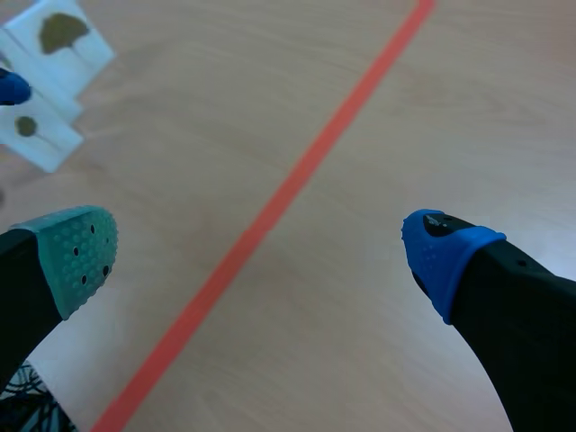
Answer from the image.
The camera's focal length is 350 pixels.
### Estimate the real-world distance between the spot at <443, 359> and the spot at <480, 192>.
It's about 13.6 cm.

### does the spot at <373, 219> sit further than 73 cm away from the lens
No.

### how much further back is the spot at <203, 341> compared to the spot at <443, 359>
Roughly 4.5 cm farther from the camera.

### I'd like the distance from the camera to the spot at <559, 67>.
Somewhere near 32.4 cm.

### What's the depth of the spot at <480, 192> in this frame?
Depth: 28.5 cm.

